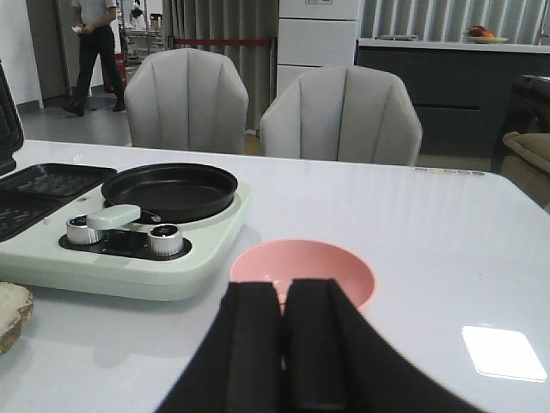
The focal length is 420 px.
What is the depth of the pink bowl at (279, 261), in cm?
38.8
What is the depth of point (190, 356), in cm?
36.4
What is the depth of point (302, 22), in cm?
309.4
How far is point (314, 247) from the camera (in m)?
0.437
